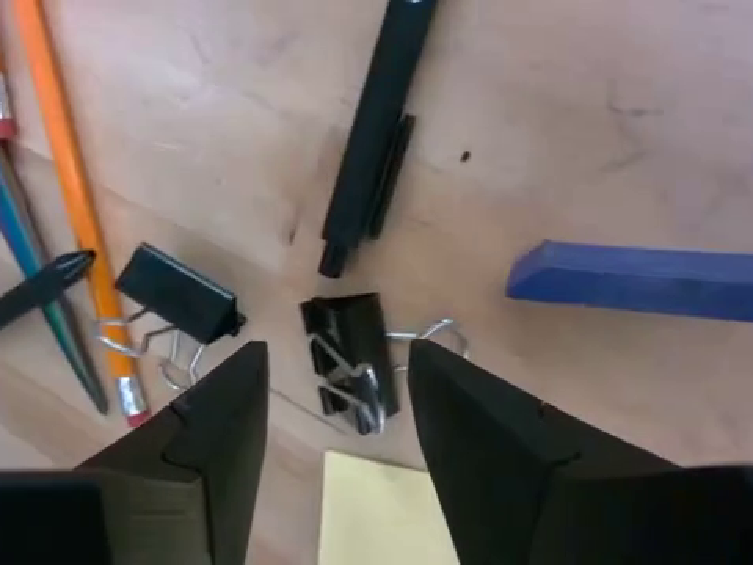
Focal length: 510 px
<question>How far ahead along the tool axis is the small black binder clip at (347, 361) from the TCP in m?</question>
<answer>0.015 meters</answer>
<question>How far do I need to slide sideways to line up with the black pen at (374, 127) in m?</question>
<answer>right: 0.005 meters</answer>
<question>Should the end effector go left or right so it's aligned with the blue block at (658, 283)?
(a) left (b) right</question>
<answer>b</answer>
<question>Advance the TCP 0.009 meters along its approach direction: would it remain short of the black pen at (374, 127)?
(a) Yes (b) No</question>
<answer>a</answer>
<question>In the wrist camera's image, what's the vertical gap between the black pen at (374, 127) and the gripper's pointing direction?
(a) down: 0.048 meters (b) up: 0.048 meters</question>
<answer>b</answer>
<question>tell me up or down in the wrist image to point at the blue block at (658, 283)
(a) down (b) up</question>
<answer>b</answer>
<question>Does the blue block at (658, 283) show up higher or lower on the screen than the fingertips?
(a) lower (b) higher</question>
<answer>b</answer>
